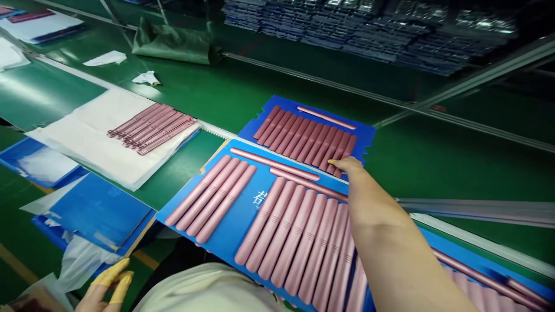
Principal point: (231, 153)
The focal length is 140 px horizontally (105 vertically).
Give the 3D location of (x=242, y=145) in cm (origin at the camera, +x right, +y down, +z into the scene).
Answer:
(3.5, -3.5, 45.0)

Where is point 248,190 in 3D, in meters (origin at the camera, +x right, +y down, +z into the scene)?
(0.045, 0.139, 0.380)

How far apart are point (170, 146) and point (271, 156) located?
14.37 inches

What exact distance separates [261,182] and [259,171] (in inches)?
1.69

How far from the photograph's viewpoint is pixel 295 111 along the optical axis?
0.614 m

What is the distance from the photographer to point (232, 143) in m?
0.458

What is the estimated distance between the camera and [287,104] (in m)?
0.627

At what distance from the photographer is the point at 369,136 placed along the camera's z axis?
58.0 cm

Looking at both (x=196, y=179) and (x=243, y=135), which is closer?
(x=196, y=179)

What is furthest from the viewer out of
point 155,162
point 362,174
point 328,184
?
point 155,162

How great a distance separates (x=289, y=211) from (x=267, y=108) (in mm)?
546

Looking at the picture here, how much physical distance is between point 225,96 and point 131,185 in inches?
24.73

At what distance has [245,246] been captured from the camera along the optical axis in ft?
1.007

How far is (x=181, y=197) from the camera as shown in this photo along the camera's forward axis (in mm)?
354

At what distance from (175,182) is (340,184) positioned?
50.0 cm

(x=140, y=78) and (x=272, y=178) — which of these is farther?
(x=140, y=78)

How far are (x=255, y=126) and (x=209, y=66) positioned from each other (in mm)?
556

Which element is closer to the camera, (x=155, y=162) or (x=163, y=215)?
(x=163, y=215)

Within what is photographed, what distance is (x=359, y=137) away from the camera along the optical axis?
22.48 inches

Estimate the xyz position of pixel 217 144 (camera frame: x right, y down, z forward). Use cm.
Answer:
(-5.7, -4.6, 54.6)

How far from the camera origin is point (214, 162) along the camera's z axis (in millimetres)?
419

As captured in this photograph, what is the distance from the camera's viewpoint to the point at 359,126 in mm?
592

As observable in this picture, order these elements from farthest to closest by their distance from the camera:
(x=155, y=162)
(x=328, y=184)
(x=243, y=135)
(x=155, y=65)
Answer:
(x=155, y=65), (x=243, y=135), (x=155, y=162), (x=328, y=184)
